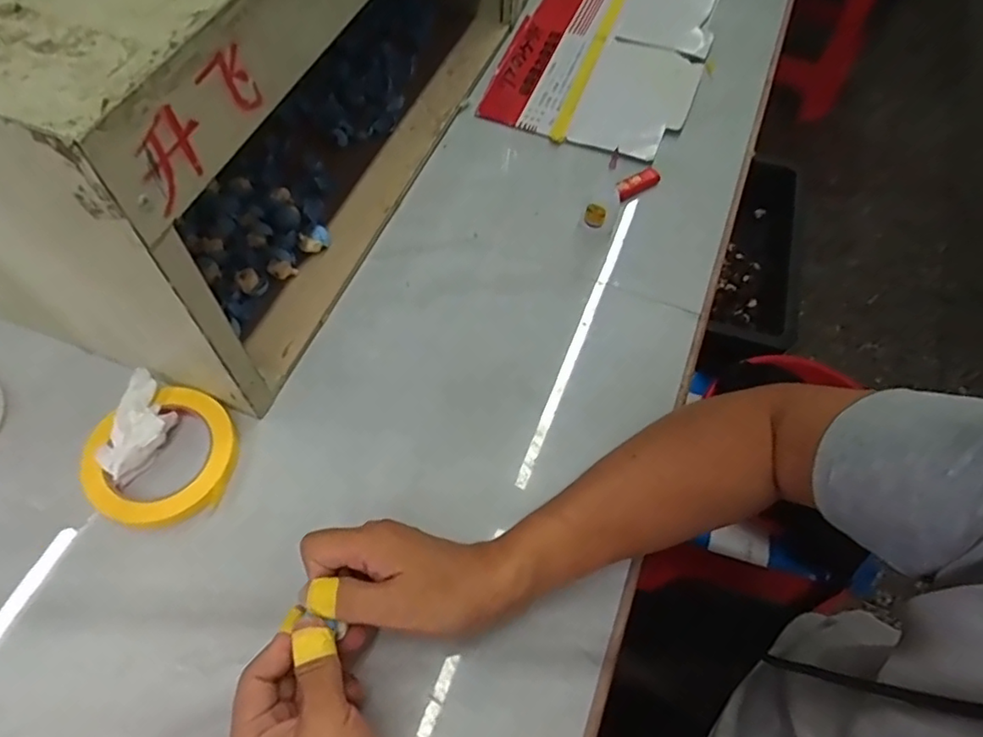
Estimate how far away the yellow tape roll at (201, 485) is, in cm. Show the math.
Opposite edges: (81, 454), (237, 453)
Physical size ≈ 12.0 cm
Apparent size = sqrt((237 - 81)^2 + (454 - 453)^2) = 156 px
Focal length ≈ 620 px
Depth = focal length * physical size / apparent size = 620 * 12.0 / 156 = 47.7 cm
